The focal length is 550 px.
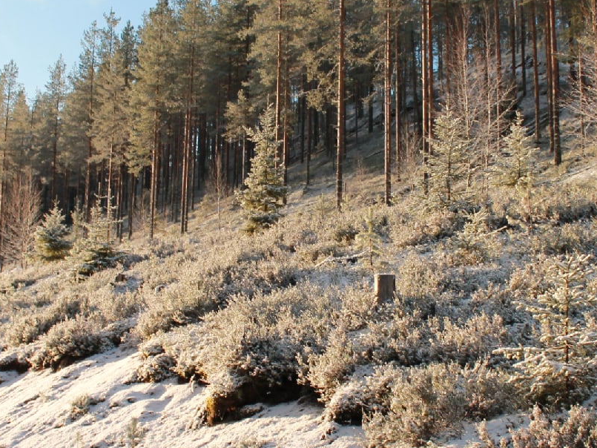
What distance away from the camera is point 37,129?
1747 inches

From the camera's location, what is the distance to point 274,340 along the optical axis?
26.4 feet

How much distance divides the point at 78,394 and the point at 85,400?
0.48 m

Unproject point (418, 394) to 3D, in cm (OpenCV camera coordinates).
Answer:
(129, 183, 592)

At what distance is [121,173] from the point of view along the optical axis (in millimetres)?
46138

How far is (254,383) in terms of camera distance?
24.6 ft

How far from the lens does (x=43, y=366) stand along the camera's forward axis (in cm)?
1095

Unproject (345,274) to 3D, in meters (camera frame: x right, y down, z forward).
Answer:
(0.99, 1.05, 11.42)

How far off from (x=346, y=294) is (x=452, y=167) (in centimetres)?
721

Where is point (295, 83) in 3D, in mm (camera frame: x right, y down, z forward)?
(-194, -10052, 39587)

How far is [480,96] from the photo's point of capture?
22.2 metres

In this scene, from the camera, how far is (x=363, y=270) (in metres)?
11.4

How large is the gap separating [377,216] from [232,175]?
26479 mm

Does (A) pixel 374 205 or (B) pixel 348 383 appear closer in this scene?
(B) pixel 348 383

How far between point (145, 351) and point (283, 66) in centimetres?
2352

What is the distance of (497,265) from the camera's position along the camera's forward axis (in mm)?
10072

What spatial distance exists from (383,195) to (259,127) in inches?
452

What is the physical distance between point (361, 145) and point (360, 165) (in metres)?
5.24

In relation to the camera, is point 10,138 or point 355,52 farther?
point 10,138

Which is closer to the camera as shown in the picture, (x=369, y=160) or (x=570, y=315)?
(x=570, y=315)

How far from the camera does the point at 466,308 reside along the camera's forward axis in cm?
826

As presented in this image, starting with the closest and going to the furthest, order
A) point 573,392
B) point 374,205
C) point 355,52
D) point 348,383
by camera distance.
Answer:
point 573,392 < point 348,383 < point 374,205 < point 355,52

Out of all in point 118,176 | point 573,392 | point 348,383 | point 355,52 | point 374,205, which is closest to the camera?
point 573,392
